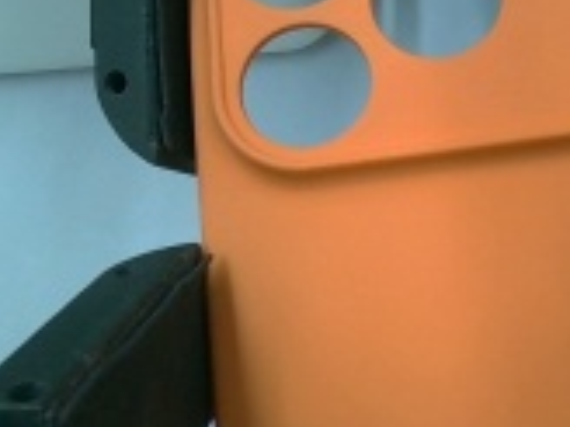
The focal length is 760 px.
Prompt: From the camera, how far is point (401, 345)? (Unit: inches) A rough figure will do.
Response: about 3 in

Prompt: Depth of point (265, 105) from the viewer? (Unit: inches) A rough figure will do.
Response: about 11 in

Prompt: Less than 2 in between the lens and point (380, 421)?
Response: no

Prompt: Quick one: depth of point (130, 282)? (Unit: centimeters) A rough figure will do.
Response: about 9 cm

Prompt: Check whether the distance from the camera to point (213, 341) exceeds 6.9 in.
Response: no

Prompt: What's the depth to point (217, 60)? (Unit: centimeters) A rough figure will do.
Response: about 10 cm

